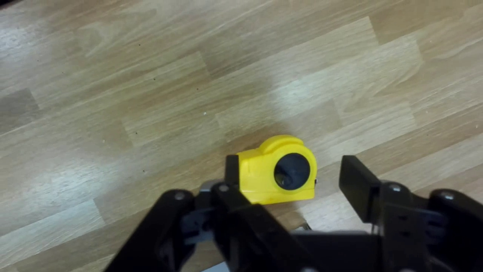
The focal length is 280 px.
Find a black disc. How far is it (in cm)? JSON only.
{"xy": [292, 166], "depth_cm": 18.8}
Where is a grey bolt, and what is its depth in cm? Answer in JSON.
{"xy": [180, 195], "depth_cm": 11.4}
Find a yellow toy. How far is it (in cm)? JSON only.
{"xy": [277, 165], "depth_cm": 18.8}
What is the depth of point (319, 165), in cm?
24.0
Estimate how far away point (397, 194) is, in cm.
11.7
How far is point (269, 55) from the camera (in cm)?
22.7
